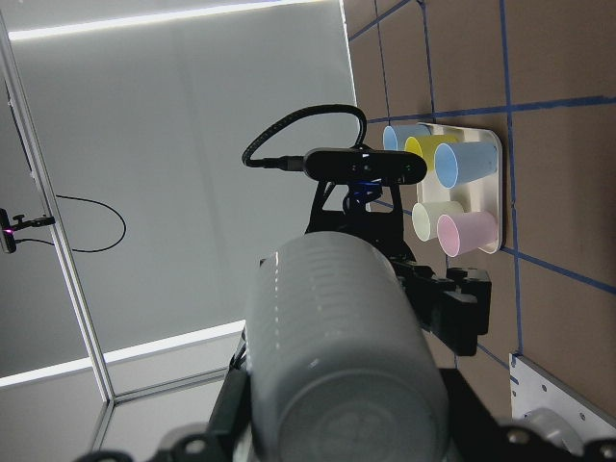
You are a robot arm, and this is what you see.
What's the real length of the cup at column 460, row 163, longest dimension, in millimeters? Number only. 100
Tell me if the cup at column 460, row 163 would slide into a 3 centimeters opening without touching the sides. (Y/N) N
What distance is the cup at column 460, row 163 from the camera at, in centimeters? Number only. 71.2
